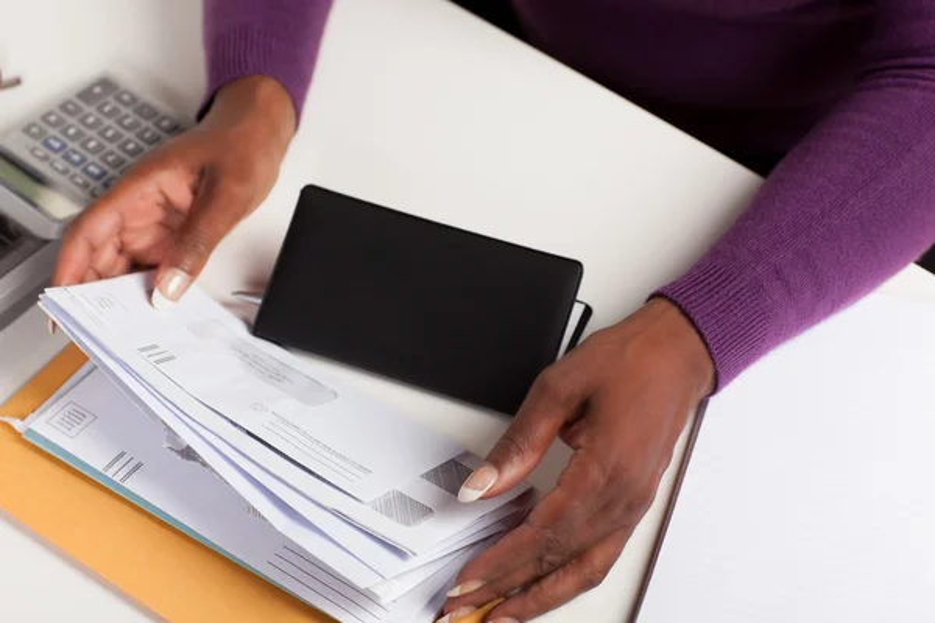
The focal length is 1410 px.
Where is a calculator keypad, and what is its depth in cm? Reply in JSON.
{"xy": [92, 136], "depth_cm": 79.5}
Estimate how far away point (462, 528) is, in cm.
64.6
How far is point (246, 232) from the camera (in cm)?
78.1
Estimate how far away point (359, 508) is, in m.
0.635
